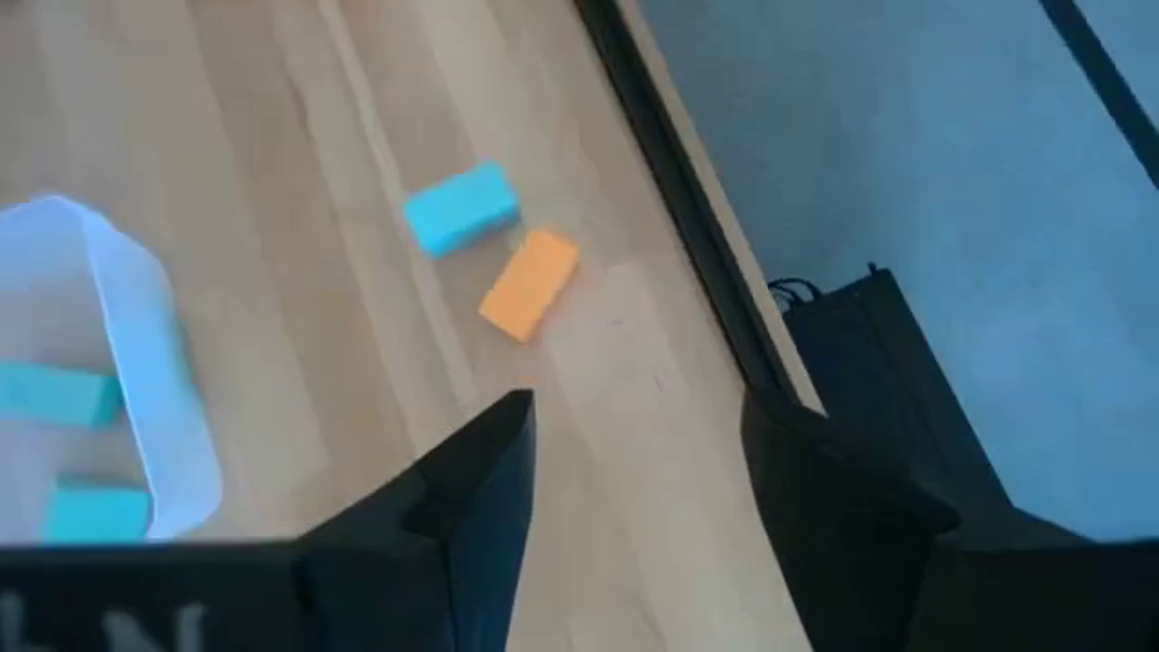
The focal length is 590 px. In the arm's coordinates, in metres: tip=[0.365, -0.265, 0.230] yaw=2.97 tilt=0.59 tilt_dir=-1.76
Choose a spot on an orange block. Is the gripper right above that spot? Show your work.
Orange block: at (540, 265)
Going straight down, the gripper lands at: (592, 449)
Gap right in the picture: about -0.030 m
Gap up in the picture: about 0.100 m
Picture right, in the arm's axes = (cos(yaw), sin(yaw)) = (cos(2.97), sin(2.97)) = (-0.985, 0.171)
Picture up, in the arm's axes = (-sin(yaw), cos(yaw)) = (-0.171, -0.985)
Move = gap right * picture right + gap up * picture up = -0.030 * (-0.985, 0.171) + 0.100 * (-0.171, -0.985) = (0.012, -0.104) m
New position = tip + move = (0.365, -0.265) + (0.012, -0.104) = (0.377, -0.369) m
Distance to move = sqrt(0.012^2 + (-0.104)^2) = 0.105 m
Lined up (within 0.02 m)? 0.105 >= 0.02, so no
